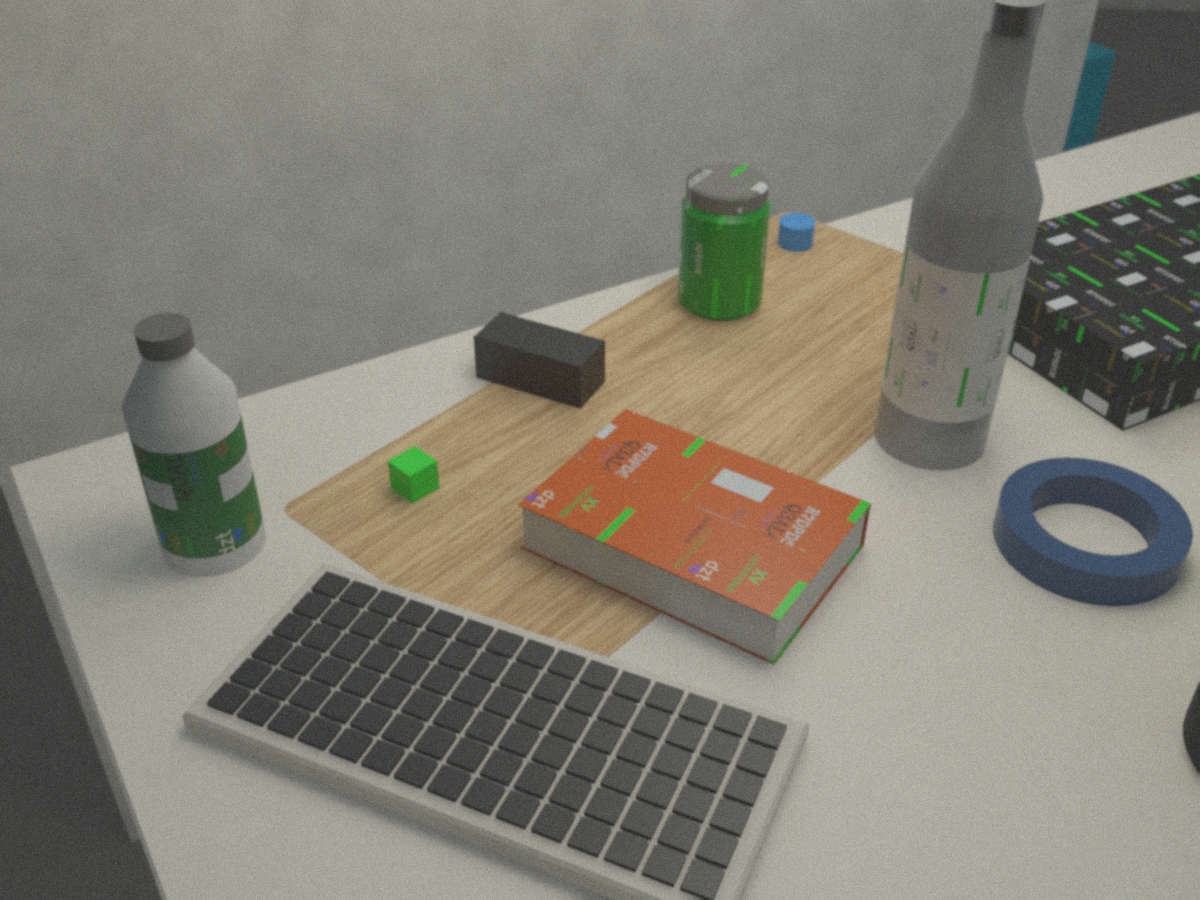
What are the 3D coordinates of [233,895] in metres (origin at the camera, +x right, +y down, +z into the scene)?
(-0.171, 0.208, 0.589)

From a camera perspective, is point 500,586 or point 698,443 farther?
point 698,443

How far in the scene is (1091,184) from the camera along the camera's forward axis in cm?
119.7

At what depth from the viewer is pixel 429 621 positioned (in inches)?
27.89

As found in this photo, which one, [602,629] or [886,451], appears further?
[886,451]

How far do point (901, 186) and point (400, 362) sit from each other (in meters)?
0.91

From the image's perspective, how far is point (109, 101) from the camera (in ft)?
3.49

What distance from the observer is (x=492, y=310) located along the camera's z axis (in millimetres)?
1392

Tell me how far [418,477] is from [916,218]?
34.9 centimetres

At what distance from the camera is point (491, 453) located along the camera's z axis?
860 mm

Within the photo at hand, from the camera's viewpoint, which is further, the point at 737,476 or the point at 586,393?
the point at 586,393

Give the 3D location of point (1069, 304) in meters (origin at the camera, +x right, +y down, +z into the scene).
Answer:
(0.337, -0.105, 0.907)

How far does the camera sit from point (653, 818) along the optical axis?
604mm

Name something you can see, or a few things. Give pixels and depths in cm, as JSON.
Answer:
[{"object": "bottle", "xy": [965, 260], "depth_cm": 75.1}, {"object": "jar", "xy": [723, 241], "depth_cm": 94.8}]

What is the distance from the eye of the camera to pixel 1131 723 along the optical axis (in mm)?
673

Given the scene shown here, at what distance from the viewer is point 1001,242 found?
74.3 cm

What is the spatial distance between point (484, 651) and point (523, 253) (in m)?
0.75

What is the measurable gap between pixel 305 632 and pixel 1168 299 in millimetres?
647
